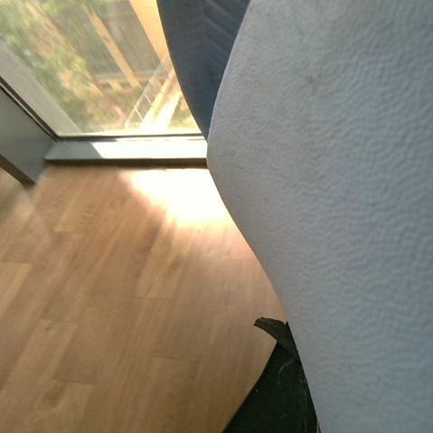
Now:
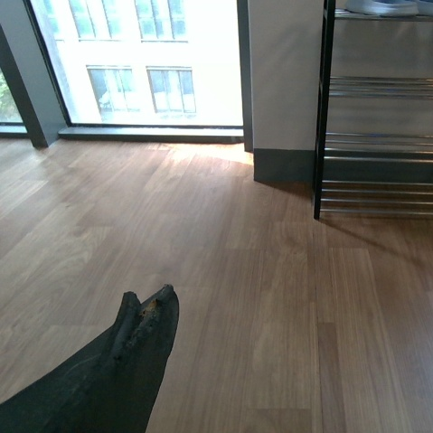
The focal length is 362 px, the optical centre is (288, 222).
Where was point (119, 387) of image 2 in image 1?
on the gripper
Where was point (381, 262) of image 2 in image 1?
hidden
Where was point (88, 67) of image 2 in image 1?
out of view
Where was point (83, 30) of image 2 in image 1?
out of view
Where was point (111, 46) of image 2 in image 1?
out of view
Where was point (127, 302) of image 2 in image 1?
on the gripper
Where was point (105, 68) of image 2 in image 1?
out of view
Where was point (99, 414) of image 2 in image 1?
on the gripper
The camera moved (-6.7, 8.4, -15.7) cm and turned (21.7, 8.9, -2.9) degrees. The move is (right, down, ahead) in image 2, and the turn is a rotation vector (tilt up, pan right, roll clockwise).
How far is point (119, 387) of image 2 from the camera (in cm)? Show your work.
Match in image 1: it moves with the camera, so can't triangulate
Depth ~ 7.2 cm
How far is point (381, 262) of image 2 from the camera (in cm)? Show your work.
Match in image 1: hidden, so can't triangulate
Depth ~ 88.6 cm
